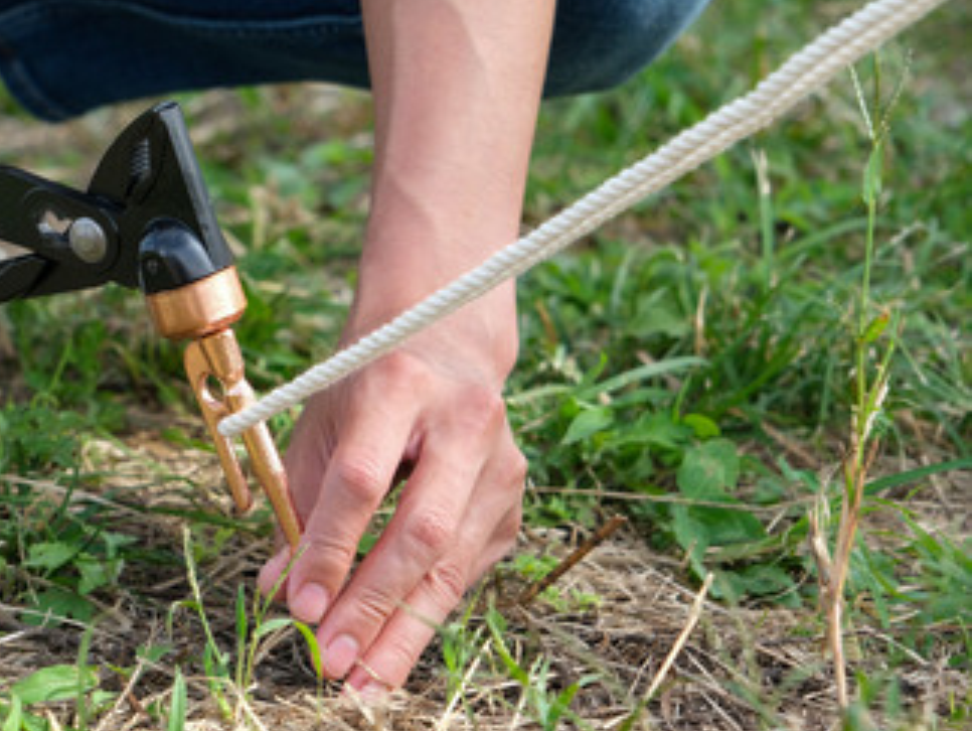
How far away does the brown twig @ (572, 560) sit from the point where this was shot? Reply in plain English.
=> The brown twig @ (572, 560) appears at a camera distance of 34.1in.
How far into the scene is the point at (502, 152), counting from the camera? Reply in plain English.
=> Looking through the camera, the point at (502, 152) is about 32.5in away.
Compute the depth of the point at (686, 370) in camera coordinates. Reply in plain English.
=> Seen from the camera, the point at (686, 370) lies at a depth of 41.7in.
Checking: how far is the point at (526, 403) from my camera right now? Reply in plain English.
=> The point at (526, 403) appears at a camera distance of 39.8in.
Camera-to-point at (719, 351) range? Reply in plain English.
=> The distance from the camera to the point at (719, 351) is 41.8in.
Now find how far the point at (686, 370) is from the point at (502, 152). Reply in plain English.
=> Between the point at (502, 152) and the point at (686, 370), the distance is 10.6in.
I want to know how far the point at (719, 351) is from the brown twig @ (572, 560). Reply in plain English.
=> The distance of the point at (719, 351) from the brown twig @ (572, 560) is about 9.1in.
